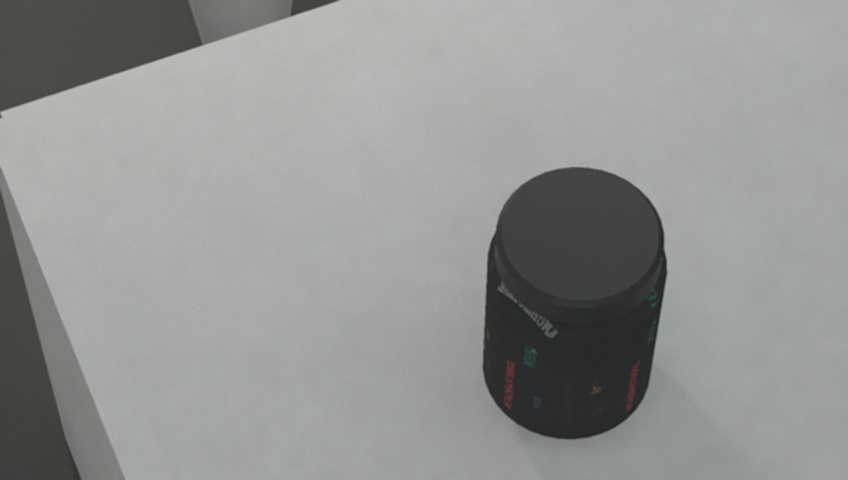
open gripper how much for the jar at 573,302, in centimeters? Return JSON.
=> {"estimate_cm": 6.2}
